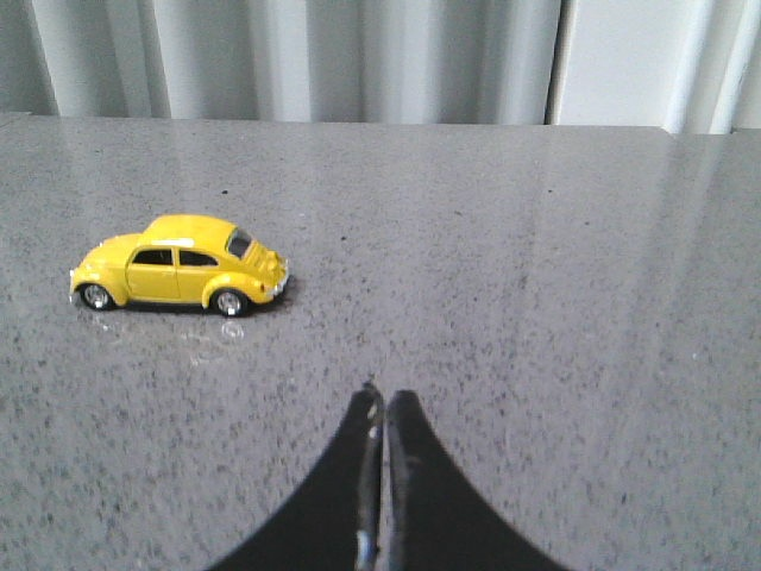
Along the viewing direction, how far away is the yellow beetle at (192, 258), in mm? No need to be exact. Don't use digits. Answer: two hundred ninety millimetres
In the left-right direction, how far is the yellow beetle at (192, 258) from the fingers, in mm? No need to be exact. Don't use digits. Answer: left: ninety-four millimetres
